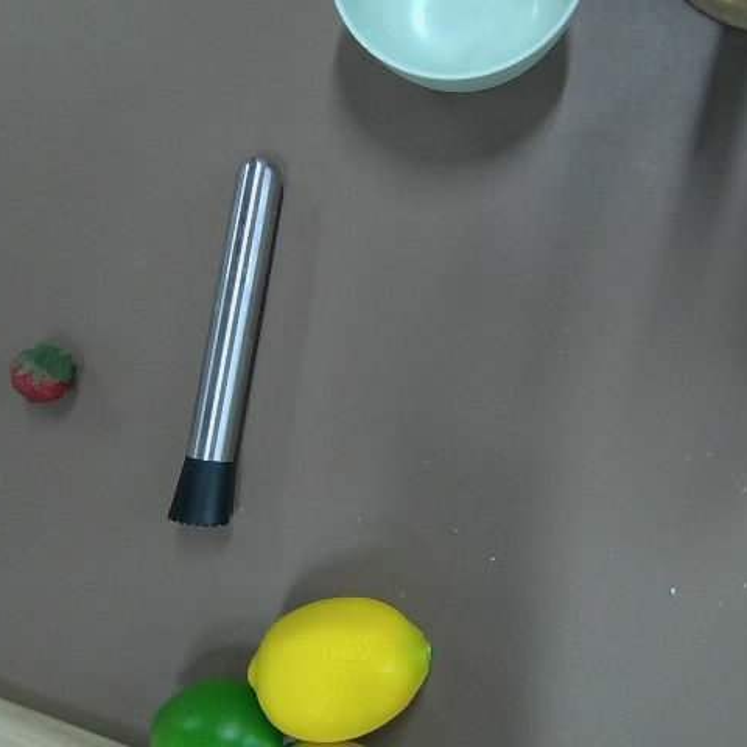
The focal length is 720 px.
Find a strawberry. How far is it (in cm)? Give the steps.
Position in the image: (42, 375)
Edges: (44, 343), (44, 402)
Span in the image = 402 - 343 = 59 px
Physical span ~ 3.4 cm
Distance from the camera = focal length * physical span / span in the image = 720 * 3.4 / 59 = 41.5 cm
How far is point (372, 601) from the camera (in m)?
0.372
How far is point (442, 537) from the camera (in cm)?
39.6
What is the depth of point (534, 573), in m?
0.390
